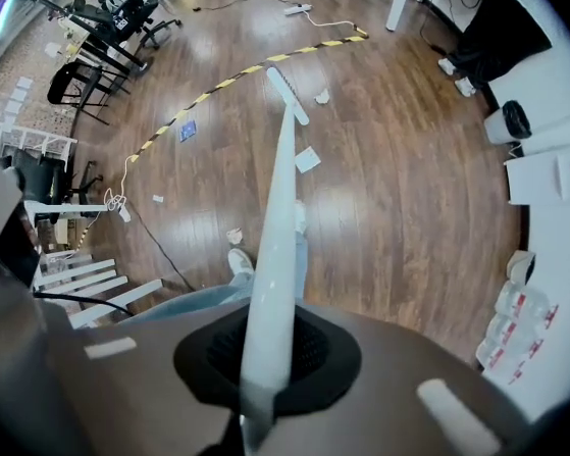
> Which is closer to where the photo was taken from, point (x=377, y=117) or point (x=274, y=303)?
point (x=274, y=303)
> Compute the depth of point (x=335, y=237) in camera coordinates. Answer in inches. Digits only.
27.1
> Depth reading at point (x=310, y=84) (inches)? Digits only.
24.1
